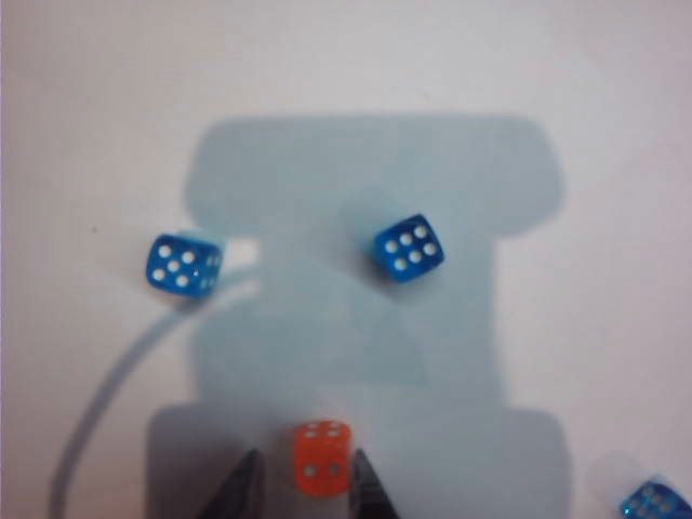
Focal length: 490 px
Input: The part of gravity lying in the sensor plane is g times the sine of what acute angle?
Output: 2 degrees
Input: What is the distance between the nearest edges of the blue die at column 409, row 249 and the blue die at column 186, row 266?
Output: 3 centimeters
